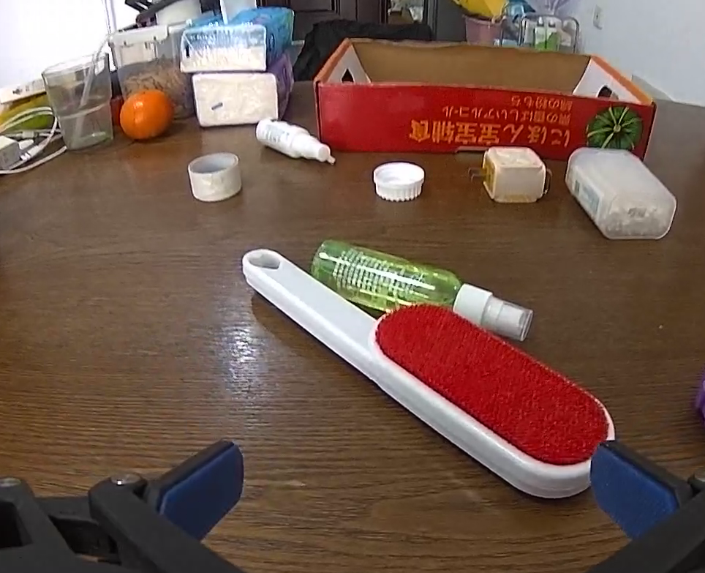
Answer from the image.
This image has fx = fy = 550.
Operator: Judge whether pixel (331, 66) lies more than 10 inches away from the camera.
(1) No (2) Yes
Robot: 2
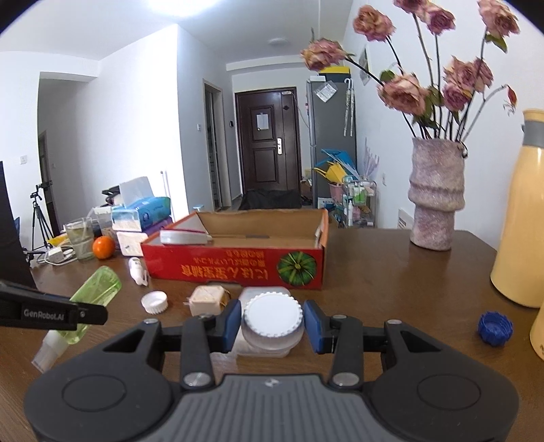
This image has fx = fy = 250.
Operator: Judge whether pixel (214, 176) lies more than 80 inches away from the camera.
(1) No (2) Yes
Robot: 2
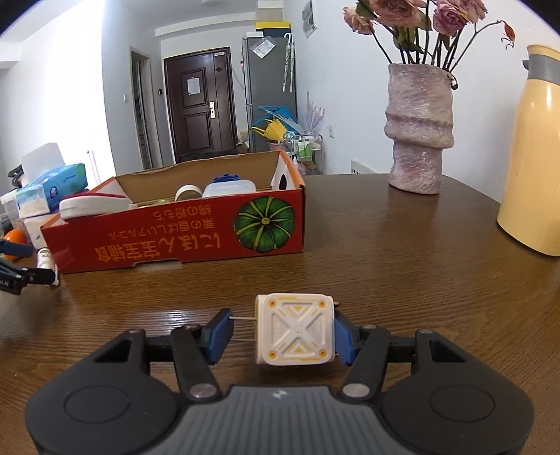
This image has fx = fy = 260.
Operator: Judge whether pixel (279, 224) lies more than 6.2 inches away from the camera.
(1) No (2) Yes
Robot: 2
